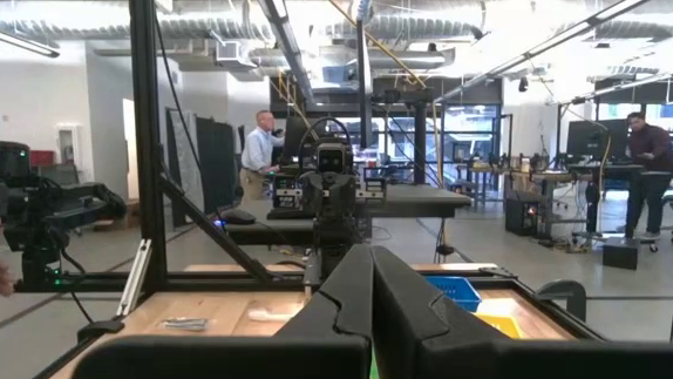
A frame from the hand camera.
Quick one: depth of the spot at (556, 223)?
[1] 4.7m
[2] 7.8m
1
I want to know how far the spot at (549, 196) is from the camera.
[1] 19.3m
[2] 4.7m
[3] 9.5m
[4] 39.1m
2
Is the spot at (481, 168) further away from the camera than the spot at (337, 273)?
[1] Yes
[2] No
1
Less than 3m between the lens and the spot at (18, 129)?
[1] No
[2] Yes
1
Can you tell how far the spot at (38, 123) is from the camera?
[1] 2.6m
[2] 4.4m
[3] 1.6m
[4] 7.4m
2
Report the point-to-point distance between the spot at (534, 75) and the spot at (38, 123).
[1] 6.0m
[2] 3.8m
1
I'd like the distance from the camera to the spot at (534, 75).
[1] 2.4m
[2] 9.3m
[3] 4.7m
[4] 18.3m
3
